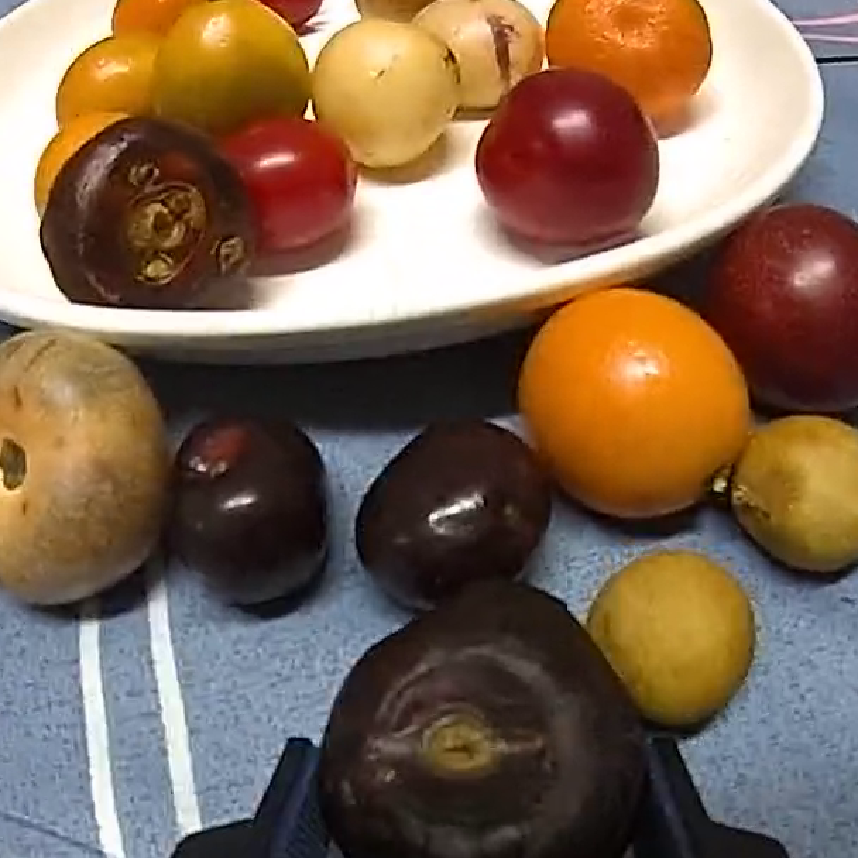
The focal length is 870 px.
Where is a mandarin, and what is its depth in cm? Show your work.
Position in the image: (630, 390)
Edges: (541, 327), (717, 475)
Span in pixels = sqrt((717 - 541)**2 + (475 - 327)**2) = 230 px
Actual span ~ 3.7 cm
Distance from the camera = focal length * actual span / span in pixels = 870 * 3.7 / 230 = 14.0 cm
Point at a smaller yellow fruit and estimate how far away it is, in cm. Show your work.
Position in the image: (669, 618)
Edges: (633, 560), (725, 703)
Span in pixels = sqrt((725 - 633)**2 + (703 - 560)**2) = 170 px
Actual span ~ 2.5 cm
Distance from the camera = focal length * actual span / span in pixels = 870 * 2.5 / 170 = 12.8 cm
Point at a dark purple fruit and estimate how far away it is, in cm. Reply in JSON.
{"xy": [480, 747], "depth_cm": 10.9}
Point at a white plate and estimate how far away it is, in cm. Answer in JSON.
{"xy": [425, 268], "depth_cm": 18.4}
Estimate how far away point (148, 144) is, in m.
0.143
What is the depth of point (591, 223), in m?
0.167
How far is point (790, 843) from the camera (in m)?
0.118
